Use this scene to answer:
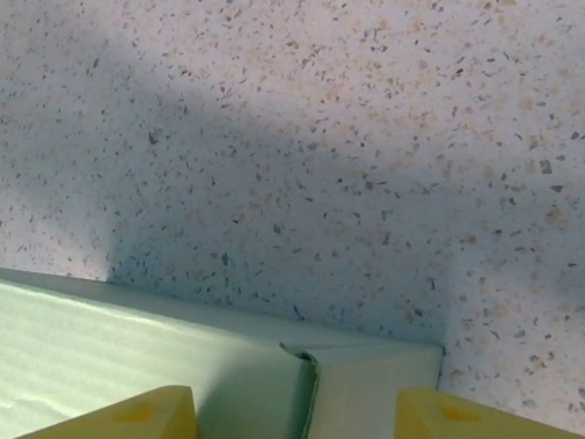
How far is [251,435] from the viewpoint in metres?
0.088

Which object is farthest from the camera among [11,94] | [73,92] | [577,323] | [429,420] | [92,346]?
[11,94]

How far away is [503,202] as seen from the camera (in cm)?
17.2

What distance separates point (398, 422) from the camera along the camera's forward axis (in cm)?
9.3

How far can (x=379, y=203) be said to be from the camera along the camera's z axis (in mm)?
192

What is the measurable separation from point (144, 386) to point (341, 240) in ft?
0.361

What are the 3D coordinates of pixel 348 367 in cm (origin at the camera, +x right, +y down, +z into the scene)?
(1.0, 2.8, 9.9)

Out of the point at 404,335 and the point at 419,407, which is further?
the point at 404,335

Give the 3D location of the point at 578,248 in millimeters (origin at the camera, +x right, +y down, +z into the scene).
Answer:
(87, 9, 160)

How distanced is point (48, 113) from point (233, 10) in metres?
0.124

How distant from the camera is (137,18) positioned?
0.267 metres

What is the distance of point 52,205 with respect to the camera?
275mm

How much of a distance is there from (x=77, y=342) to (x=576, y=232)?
0.142 metres

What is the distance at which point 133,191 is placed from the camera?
24.9 centimetres

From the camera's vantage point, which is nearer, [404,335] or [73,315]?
[73,315]

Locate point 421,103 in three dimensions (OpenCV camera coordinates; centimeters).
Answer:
(4.6, -4.1, 19.0)

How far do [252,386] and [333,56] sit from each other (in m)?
0.153

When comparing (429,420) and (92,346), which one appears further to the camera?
(92,346)

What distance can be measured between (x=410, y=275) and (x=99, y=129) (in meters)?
0.175

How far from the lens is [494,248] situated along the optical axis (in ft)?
0.562

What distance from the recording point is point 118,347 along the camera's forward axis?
10.4 cm

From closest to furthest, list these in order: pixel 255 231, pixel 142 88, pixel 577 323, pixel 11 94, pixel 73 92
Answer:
pixel 577 323 → pixel 255 231 → pixel 142 88 → pixel 73 92 → pixel 11 94

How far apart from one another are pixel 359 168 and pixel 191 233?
0.261ft
